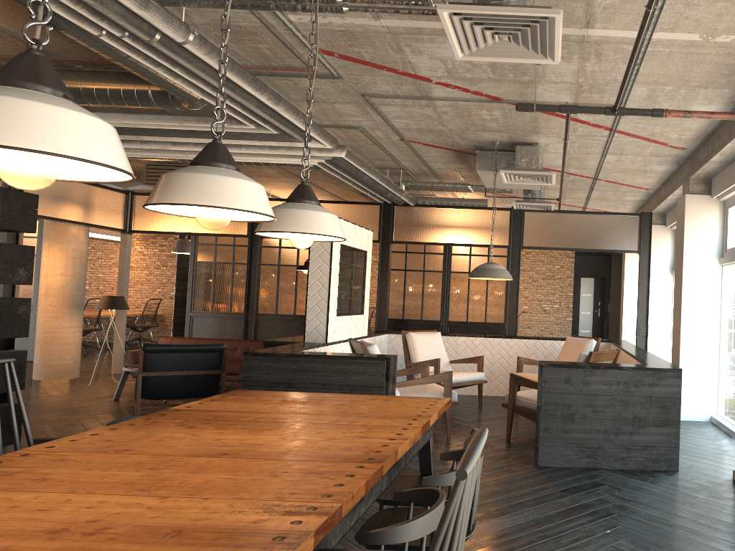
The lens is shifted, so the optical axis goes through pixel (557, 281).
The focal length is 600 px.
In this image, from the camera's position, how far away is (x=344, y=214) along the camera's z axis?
9.06 m

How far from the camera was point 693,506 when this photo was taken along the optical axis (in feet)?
13.0

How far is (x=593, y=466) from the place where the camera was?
480 centimetres

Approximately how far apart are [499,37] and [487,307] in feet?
23.5

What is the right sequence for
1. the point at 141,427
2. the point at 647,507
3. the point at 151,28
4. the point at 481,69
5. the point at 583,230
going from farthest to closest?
the point at 583,230 > the point at 481,69 > the point at 647,507 > the point at 151,28 > the point at 141,427

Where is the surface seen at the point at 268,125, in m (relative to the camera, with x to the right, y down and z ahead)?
(-2.46, -1.32, 5.08)

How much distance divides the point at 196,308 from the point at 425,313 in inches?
152

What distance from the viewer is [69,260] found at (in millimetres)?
8182

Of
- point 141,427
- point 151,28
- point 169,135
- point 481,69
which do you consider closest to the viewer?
point 141,427

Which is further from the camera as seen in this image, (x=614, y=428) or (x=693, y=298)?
(x=693, y=298)

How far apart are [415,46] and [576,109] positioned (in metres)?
1.22

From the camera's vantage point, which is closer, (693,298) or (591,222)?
(693,298)

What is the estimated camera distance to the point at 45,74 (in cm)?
119

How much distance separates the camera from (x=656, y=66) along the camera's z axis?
14.5ft

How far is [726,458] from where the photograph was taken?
5.28 meters

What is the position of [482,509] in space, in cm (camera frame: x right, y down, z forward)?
(-46, 144, 377)

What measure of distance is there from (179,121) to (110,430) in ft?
12.6

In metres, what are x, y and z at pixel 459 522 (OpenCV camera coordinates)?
(-0.18, 0.45, 1.11)

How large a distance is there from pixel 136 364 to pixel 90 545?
7320 millimetres

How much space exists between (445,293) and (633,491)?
21.1ft

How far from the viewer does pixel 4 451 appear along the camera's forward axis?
4.33 m

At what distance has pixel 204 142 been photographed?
5.63 meters

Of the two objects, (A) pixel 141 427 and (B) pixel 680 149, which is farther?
(B) pixel 680 149
